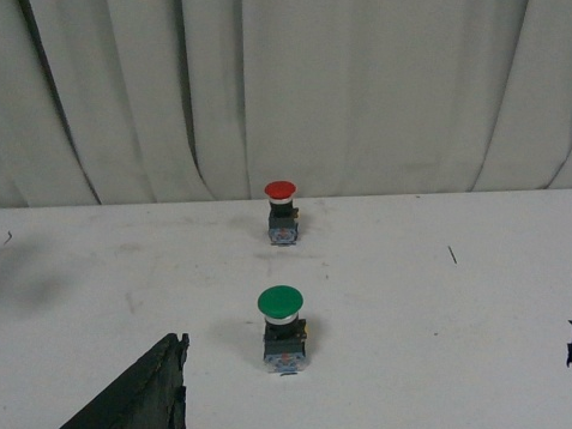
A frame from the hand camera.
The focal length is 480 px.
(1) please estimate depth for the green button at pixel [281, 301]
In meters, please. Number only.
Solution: 0.402
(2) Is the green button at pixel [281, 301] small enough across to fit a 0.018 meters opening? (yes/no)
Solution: no
